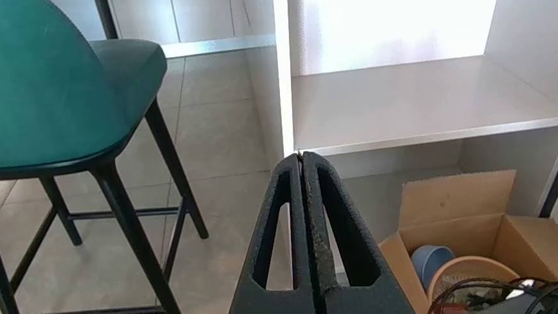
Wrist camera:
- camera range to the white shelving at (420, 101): 83.1 centimetres
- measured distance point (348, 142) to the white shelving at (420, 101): 20.9 centimetres
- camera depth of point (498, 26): 93.6 centimetres
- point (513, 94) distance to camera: 82.1 centimetres
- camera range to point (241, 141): 158.4 centimetres
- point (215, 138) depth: 161.3 centimetres
